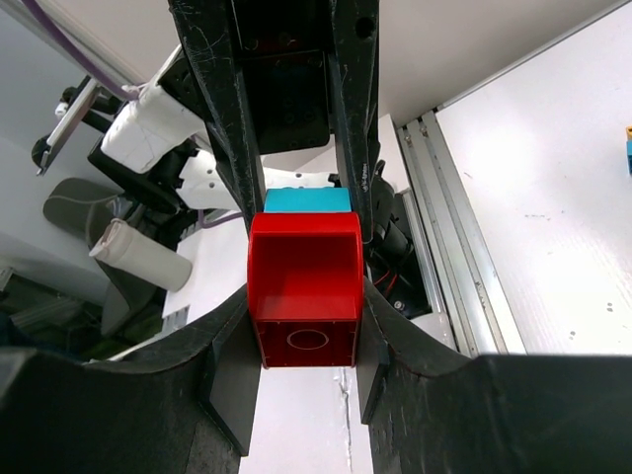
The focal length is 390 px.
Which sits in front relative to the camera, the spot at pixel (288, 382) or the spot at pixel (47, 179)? spot at pixel (288, 382)
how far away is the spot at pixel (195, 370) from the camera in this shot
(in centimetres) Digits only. 6.9
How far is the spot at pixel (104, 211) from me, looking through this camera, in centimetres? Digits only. 175.8
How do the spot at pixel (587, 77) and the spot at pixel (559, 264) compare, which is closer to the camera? spot at pixel (559, 264)
